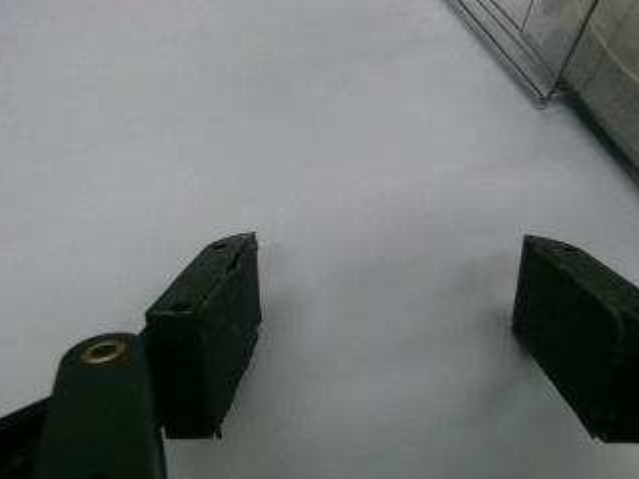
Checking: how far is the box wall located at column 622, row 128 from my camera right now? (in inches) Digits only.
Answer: 4.7
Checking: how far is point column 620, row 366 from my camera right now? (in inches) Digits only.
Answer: 2.4
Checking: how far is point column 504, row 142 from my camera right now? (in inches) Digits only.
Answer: 5.3
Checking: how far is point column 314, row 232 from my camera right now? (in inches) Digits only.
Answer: 4.8
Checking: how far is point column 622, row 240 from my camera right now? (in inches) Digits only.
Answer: 4.5
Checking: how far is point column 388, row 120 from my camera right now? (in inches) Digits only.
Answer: 5.6
